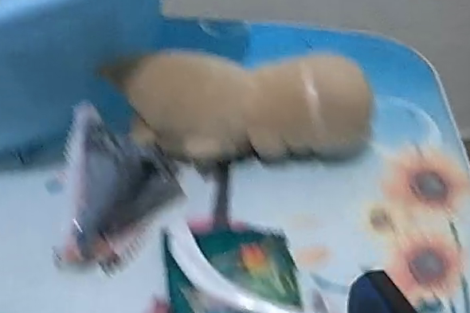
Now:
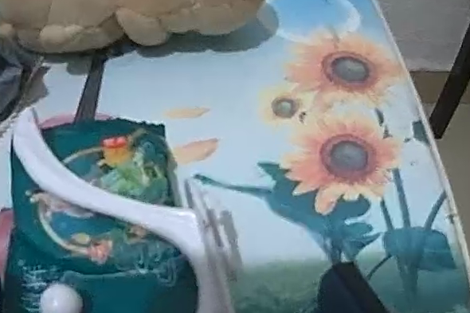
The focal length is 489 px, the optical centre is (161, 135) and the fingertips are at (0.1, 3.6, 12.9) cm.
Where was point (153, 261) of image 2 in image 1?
out of view
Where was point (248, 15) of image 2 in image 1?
[357, 141]
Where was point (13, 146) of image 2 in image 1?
[169, 251]
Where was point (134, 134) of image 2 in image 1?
[264, 243]
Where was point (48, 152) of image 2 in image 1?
[203, 260]
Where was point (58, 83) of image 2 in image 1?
[192, 186]
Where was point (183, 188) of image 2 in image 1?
[305, 290]
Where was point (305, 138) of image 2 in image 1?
[395, 248]
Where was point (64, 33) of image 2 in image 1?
[203, 147]
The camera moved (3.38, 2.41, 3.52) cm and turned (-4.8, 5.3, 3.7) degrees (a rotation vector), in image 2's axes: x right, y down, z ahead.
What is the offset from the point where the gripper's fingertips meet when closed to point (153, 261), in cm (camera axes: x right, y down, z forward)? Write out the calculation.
Match in image 1: out of view, so can't triangulate
Estimated depth ≈ 12.0 cm
Right of the camera = (x − centre x) × depth ÷ focal length = (153 − 161) × 12.0 ÷ 489 = -0.2 cm
Down from the camera = (y − centre y) × depth ÷ focal length = (261 − 135) × 12.0 ÷ 489 = 3.1 cm
Offset = (right, down, depth) − fingertips = (-0.2, 3.1, 12.0) − (0.1, 3.6, 12.9) = (-0.3, -0.5, -0.9) cm
If I closed now, would that point be between the fingertips? yes
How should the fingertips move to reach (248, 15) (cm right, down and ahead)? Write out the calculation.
Match in image 1: (357, 141)
Lens distortion: significant, but it mostly cancels in the depth
Without the rotation = (357, 141) rotated by (4.8, -5.3, -3.7) degrees = (305, 90)
Shift in y = 90 − 15 = 75 px
Pixels from centre = 90 − 135 = -45 px
Depth = (focal length × move down − pixels from centre × move ahead) ÷ shift = (489 × 2.41 − (-45) × 3.52) ÷ 75 = (1178.49 − (-158.4)) ÷ 75 = 1336.89 ÷ 75 = 17.8 cm
Right of the camera ≈ 3.3 cm
Down from the camera ≈ -4.5 cm
Offset = (right, down, depth) − fingertips = (3.3, -4.5, 17.8) − (0.1, 3.6, 12.9) = (3.2, -8.1, 4.9) cm
If I closed now, would that point be between the fingertips? no
